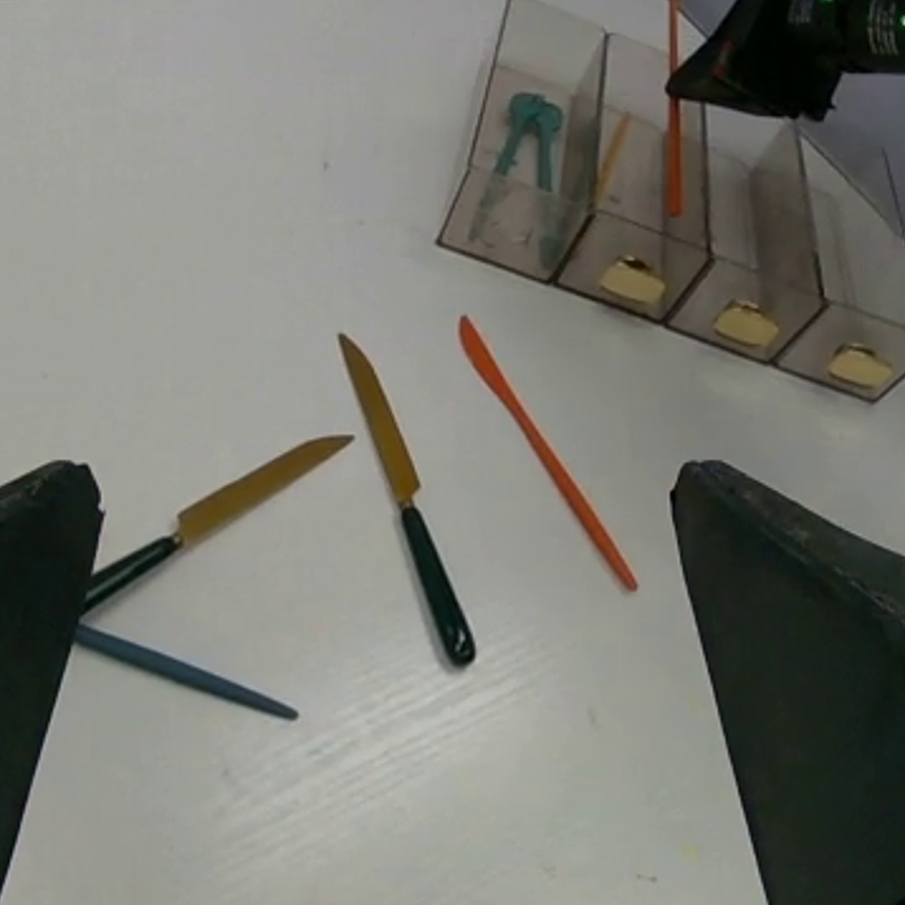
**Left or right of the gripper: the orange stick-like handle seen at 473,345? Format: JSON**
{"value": "right"}

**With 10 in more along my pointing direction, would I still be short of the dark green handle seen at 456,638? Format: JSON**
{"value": false}

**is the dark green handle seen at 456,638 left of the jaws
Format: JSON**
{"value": false}

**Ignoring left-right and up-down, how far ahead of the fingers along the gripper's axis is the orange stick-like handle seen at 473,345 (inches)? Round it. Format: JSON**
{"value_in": 12}

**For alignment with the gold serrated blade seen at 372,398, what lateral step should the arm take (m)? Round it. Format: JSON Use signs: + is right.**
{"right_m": -0.02}

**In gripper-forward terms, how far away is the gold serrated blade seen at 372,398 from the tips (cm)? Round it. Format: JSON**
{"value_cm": 24}

